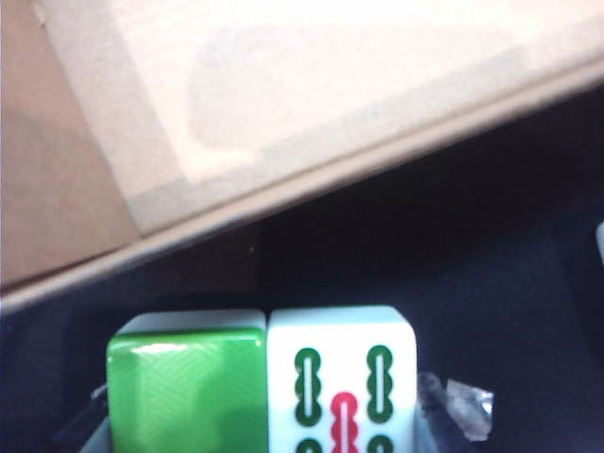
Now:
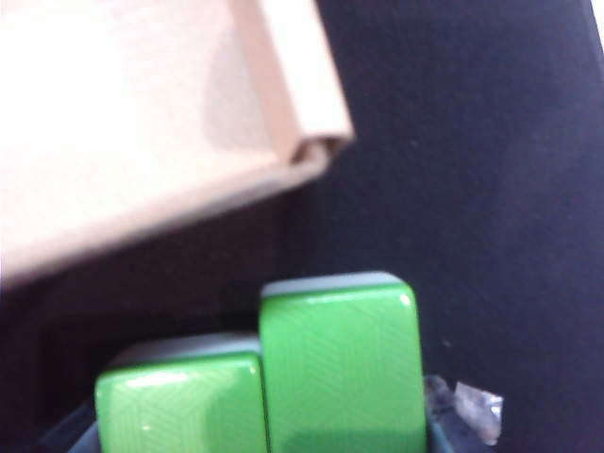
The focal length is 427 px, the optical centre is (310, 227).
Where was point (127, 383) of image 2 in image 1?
moved
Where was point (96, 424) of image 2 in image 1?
on the gripper
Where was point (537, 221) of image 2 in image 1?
out of view
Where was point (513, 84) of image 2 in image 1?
out of view
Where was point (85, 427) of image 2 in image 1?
on the gripper
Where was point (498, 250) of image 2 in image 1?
out of view
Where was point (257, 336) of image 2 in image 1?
on the gripper
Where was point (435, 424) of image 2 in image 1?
on the gripper
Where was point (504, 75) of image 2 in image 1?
out of view
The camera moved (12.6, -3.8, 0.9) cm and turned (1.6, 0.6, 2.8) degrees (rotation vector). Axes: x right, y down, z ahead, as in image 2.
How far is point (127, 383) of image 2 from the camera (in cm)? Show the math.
Same point in image 1: it moved, so can't triangulate
Depth ≈ 8.3 cm
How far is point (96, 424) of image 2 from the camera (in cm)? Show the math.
Same point in image 1: it moves with the camera, so can't triangulate
Depth ≈ 8.3 cm
